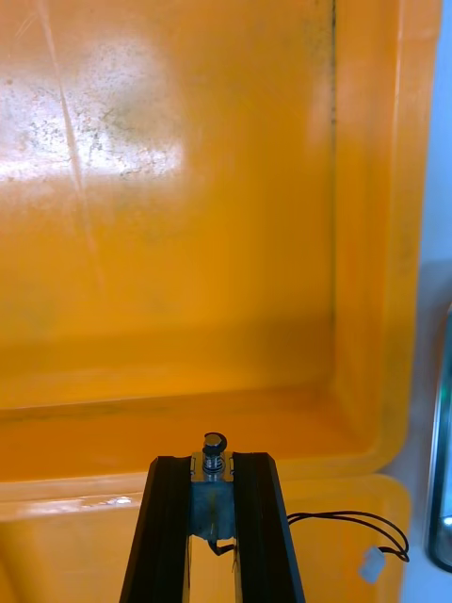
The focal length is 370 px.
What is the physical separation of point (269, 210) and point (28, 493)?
22.1 cm

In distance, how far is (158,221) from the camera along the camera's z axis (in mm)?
229

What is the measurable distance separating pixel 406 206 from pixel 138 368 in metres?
0.194

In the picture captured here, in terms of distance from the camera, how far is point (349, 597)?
33.9 cm

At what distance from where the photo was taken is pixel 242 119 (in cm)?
21.0

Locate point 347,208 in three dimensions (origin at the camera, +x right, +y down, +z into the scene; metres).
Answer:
(0.075, -0.048, 0.211)

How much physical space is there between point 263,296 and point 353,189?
8.5 centimetres

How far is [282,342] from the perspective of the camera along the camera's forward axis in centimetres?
25.6

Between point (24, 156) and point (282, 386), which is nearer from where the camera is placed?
point (24, 156)

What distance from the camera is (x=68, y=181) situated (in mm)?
220

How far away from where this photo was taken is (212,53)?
0.200 meters

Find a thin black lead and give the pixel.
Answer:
(351, 518)

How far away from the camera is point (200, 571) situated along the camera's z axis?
1.082 feet

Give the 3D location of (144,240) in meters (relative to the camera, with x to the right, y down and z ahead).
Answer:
(-0.045, -0.032, 0.232)

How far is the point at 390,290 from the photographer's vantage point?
174mm

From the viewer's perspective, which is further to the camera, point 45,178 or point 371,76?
point 45,178

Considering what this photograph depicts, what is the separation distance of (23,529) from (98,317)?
21.6 centimetres

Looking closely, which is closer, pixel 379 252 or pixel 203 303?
pixel 379 252
